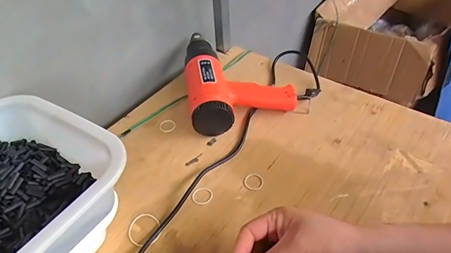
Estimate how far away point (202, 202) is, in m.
0.491
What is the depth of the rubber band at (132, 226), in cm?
46.1
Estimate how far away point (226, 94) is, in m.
0.614
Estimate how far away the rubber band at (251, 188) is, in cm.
50.6
